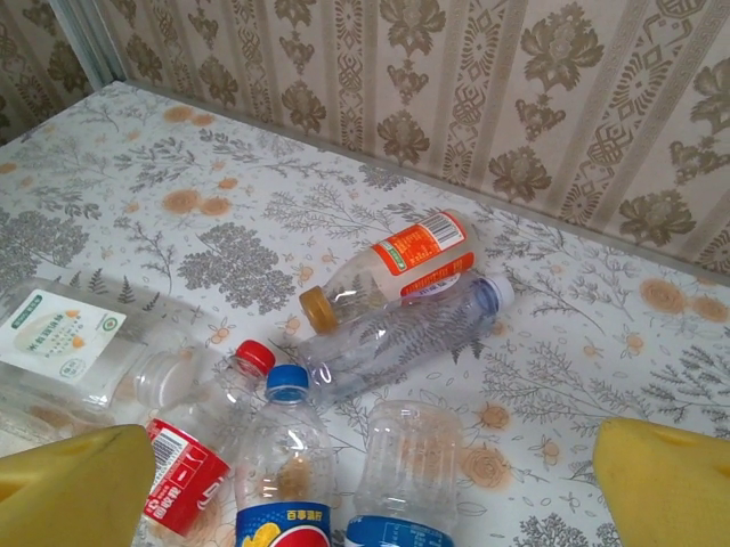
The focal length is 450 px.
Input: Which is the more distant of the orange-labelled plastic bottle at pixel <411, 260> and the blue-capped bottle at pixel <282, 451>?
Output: Comparing the blue-capped bottle at pixel <282, 451> and the orange-labelled plastic bottle at pixel <411, 260>, the more distant object is the orange-labelled plastic bottle.
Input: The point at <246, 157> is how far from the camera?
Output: From the lens, the point at <246, 157> is about 541 mm away.
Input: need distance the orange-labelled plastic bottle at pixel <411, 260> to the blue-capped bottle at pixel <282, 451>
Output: Straight-line distance, the orange-labelled plastic bottle at pixel <411, 260> to the blue-capped bottle at pixel <282, 451>: 174 mm.
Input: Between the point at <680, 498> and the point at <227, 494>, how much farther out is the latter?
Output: Along the optical axis, the point at <227, 494> is offset behind the point at <680, 498> by 235 mm.
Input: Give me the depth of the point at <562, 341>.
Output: The photo places the point at <562, 341> at a depth of 383 mm.
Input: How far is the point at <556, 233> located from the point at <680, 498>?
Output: A string stretched from the point at <556, 233> to the point at <680, 498> would measure 427 mm.
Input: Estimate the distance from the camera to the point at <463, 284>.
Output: From where the picture was taken, the point at <463, 284> is about 371 mm away.
